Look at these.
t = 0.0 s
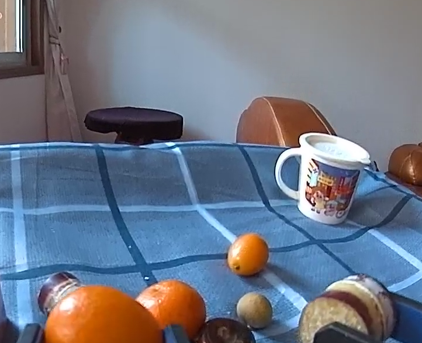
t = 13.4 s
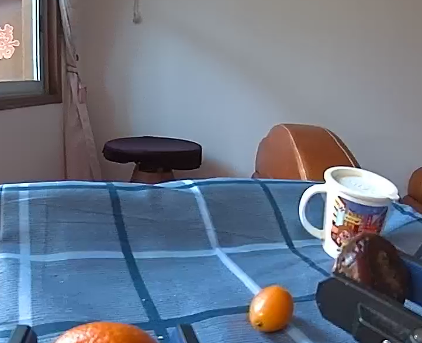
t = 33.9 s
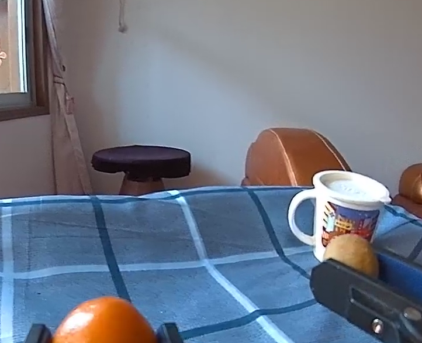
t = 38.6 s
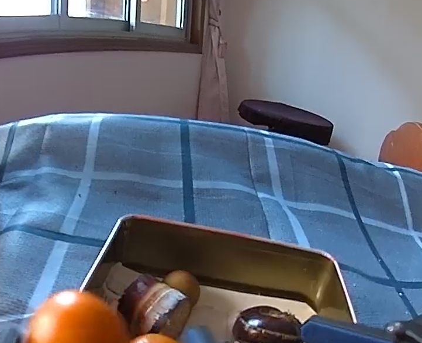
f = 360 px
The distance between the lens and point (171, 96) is 2.154 m.
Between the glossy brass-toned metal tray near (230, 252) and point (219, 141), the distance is 0.206 m.
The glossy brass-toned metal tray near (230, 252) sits 0.238 m from the camera.
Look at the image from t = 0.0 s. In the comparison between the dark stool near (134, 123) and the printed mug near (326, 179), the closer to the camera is the printed mug.
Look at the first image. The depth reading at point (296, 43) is 2.421 m.
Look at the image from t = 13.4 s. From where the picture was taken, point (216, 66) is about 2.451 m away.
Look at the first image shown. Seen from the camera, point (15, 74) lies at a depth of 1.819 m.
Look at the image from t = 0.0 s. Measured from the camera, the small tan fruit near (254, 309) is 0.238 m away.
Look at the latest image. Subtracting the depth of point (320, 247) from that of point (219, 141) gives 0.104 m.
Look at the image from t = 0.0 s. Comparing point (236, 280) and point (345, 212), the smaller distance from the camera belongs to point (236, 280).
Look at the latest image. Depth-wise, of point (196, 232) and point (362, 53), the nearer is point (196, 232).
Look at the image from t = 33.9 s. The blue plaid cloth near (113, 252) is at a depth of 0.352 m.
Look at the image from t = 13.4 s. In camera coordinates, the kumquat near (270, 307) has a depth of 0.264 m.
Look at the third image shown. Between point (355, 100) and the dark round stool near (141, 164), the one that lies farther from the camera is point (355, 100).
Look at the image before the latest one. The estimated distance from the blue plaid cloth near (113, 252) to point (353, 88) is 2.507 m.
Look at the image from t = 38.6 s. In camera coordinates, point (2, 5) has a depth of 1.047 m.
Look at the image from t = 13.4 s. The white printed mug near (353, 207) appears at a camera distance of 0.394 m.
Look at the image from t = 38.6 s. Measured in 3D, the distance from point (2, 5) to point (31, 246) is 1.203 m.
